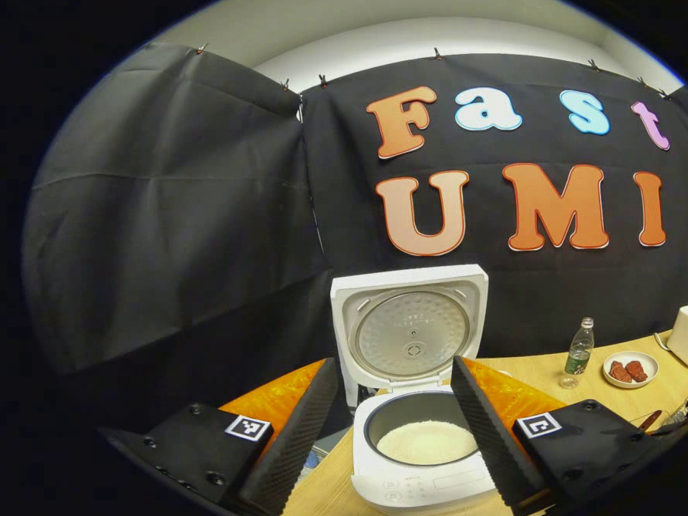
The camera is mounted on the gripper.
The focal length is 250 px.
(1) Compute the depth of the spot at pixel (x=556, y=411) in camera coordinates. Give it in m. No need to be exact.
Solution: ~0.05 meters
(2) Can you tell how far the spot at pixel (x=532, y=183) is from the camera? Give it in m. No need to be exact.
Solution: ~0.55 meters
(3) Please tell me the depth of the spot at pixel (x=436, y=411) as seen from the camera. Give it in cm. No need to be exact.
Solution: ~35 centimeters
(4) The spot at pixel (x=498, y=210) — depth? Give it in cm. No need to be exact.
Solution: ~63 centimeters
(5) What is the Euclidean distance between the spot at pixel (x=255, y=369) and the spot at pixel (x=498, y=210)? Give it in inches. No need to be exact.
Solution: ~37 inches
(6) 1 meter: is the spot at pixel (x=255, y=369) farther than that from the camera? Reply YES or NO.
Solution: NO
